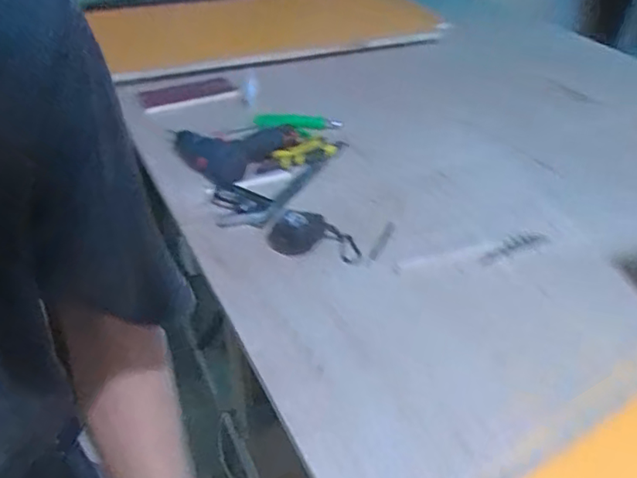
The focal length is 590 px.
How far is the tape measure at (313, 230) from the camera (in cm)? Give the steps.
Edges: (266, 239), (360, 251)
Actual size: about 13.9 cm
Apparent size = sqrt((360 - 266)^2 + (251 - 239)^2) = 95 px
Distance = focal length * actual size / apparent size = 590 * 13.9 / 95 = 86.3 cm
